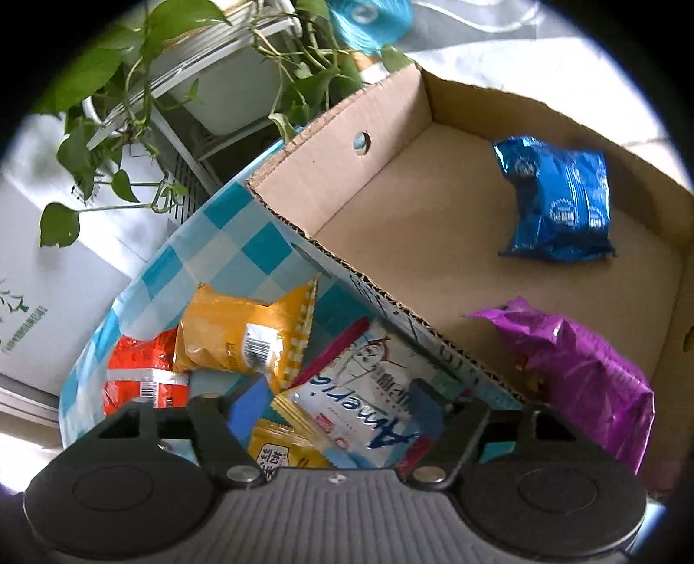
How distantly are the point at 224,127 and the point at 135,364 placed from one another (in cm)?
45.5

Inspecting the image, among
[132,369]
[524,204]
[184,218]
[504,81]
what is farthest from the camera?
[184,218]

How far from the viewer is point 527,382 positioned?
0.11 m

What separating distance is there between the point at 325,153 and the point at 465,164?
0.384 feet

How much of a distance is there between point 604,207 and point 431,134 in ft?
0.57

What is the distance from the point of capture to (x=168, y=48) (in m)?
0.20

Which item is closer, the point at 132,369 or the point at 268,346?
the point at 268,346

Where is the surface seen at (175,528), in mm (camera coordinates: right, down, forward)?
(-25, 37, 36)

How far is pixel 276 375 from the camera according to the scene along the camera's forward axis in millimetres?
175

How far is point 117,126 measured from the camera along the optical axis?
219 millimetres

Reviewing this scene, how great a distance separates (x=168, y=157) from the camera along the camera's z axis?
487 mm

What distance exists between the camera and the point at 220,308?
20.1cm

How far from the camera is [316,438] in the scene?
0.468ft

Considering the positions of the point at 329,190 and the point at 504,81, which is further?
the point at 504,81

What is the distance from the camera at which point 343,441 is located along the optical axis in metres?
0.14

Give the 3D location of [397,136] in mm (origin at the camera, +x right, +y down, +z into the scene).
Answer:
(52, -138, 252)

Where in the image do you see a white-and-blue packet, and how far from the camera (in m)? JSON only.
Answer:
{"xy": [369, 391], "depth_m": 0.152}

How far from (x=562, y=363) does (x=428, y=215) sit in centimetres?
15.6

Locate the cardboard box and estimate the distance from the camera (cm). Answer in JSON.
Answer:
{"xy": [338, 182], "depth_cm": 23.9}

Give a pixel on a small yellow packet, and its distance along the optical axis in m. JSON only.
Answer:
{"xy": [286, 447], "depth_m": 0.175}
